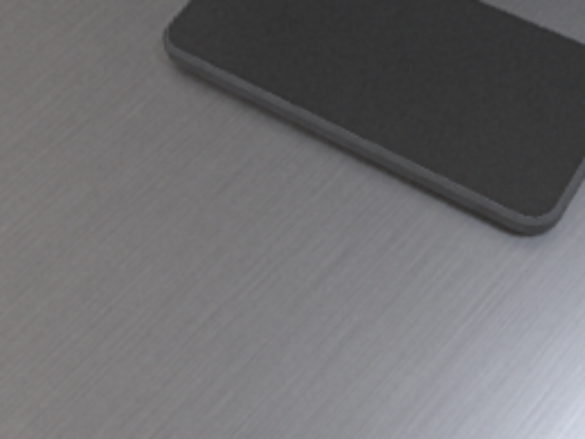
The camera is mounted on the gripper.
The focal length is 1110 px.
How far is the phone located at x=406, y=70 from me, looking through this camera in millimetres? Roughly is fine. Return JSON.
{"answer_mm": 345}
890 millimeters: is the point at x=169, y=28 farther than that from the camera? Return JSON.
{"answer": false}
does the point at x=552, y=248 exceed 670 millimeters in distance from the camera
Return JSON.
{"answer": false}
Depth estimate for the point at x=545, y=196, please. In millimetres, please. Roughly is fine. Return JSON.
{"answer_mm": 317}
